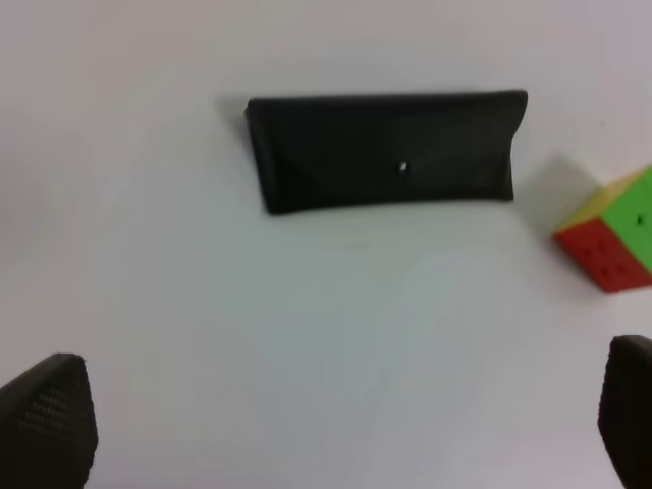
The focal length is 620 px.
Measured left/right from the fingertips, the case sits 33 millimeters to the right.
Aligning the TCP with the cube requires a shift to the right.
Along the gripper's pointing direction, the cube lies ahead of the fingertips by 226 millimeters.
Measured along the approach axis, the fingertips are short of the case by 264 millimeters.
